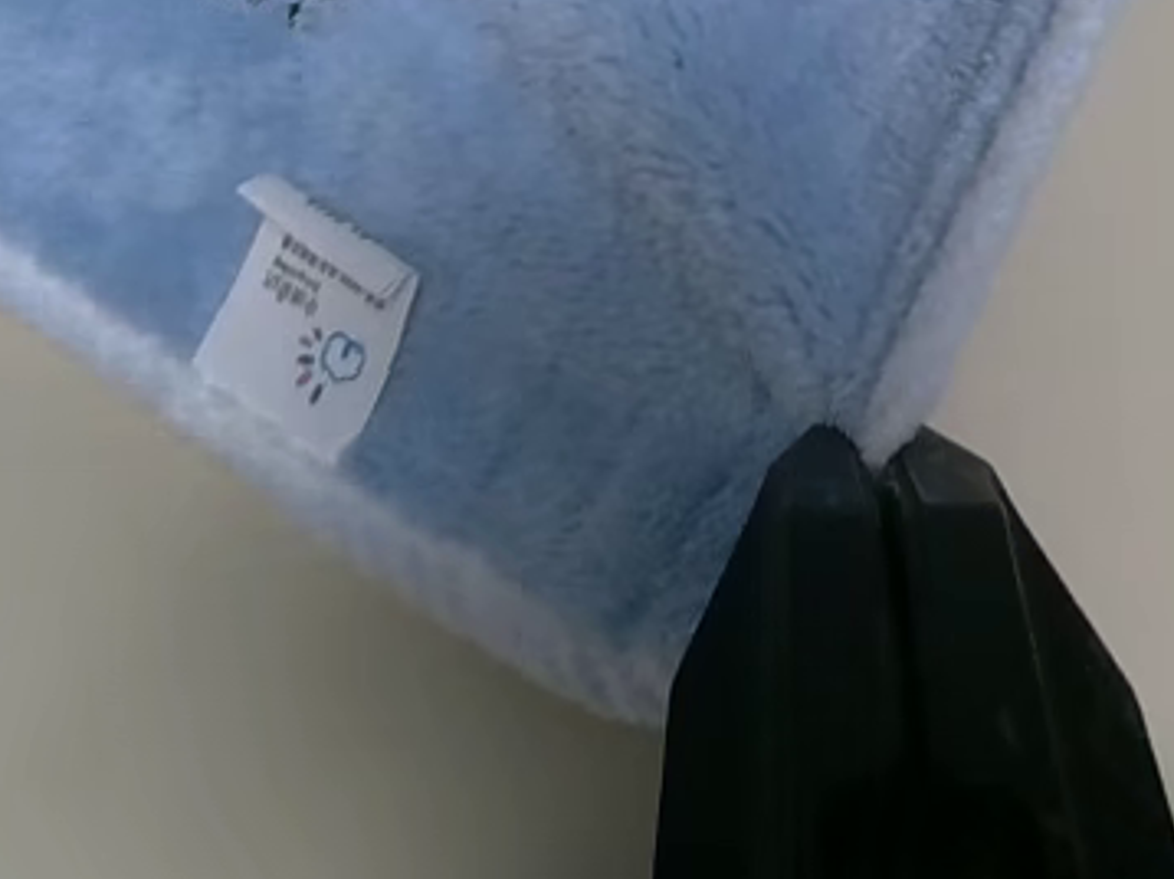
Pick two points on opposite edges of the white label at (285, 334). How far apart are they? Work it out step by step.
True size ~ 2.1 cm
Edges: (241, 405), (352, 231)
Size in the image = sqrt((352 - 241)**2 + (405 - 231)**2) = 206 px
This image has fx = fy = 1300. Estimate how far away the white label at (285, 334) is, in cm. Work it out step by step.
Depth = focal length * true size / size in the image = 1300 * 2.1 / 206 = 13.3 cm
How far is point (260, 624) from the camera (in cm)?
14.8
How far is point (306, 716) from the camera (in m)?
0.15
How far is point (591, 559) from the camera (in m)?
0.13
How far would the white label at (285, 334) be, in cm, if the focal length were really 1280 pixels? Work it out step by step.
Depth = focal length * true size / size in the image = 1280 * 2.1 / 206 = 13.0 cm
